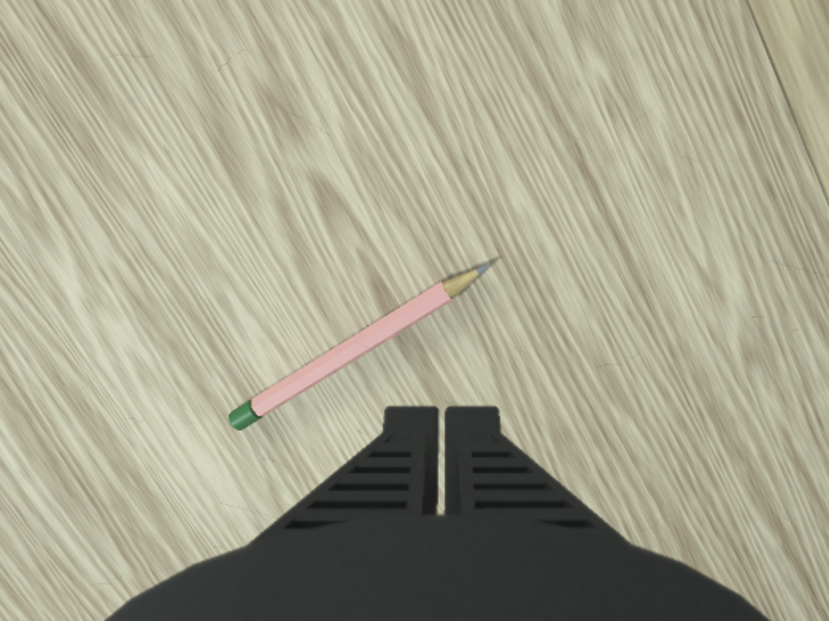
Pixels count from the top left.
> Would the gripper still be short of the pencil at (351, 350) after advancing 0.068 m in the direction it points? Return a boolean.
True
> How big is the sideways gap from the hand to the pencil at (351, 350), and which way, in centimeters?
3.3 cm to the left.
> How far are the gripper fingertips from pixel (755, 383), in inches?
Approximately 7.0 in.
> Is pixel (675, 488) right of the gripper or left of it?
Right.
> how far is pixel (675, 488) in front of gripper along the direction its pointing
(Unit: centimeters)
Approximately 11.3 cm.
